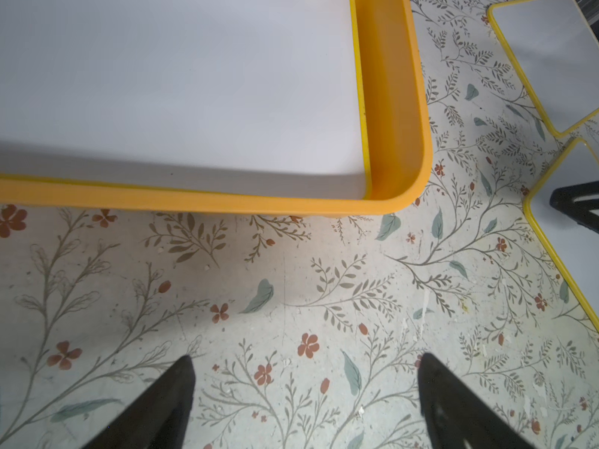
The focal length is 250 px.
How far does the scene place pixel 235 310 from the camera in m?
0.176

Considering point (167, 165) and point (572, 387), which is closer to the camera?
point (167, 165)

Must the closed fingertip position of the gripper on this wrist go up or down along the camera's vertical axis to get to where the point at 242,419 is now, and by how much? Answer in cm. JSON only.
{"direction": "down", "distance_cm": 6.7}

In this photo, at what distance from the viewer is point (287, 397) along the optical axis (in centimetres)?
17.5

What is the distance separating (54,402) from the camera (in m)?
0.138

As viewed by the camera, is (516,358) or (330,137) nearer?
(330,137)

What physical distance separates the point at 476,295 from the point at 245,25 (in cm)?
30.2

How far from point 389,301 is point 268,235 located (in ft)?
0.383

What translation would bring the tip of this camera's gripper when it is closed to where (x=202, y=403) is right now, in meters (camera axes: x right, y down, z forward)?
(-0.062, 0.054, 0.063)

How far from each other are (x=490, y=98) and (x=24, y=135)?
1.483ft

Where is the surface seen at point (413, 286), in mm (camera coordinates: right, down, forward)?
(103, 52, 227)

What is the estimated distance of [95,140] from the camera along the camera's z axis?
13.9cm

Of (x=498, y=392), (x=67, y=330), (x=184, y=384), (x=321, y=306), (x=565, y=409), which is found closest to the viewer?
(x=184, y=384)

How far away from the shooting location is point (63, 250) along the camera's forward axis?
6.03 inches

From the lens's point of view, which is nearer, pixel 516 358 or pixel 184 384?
pixel 184 384

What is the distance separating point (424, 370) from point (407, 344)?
0.140 metres

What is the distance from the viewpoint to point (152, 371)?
0.506 ft

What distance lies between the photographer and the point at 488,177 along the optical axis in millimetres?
291

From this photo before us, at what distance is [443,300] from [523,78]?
1.143 feet

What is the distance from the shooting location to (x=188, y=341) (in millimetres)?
163

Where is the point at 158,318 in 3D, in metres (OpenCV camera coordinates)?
(-0.089, 0.056, 0.161)

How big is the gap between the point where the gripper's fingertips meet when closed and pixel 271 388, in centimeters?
9.7

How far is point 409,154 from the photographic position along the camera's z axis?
0.568 ft

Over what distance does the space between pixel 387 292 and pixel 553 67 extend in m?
0.476

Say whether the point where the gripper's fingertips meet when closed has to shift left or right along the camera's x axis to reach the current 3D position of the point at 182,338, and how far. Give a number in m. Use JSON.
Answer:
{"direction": "left", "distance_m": 0.077}

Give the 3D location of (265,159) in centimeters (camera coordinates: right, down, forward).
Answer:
(-2.2, -4.0, 16.6)

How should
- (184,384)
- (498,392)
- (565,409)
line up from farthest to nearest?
1. (565,409)
2. (498,392)
3. (184,384)
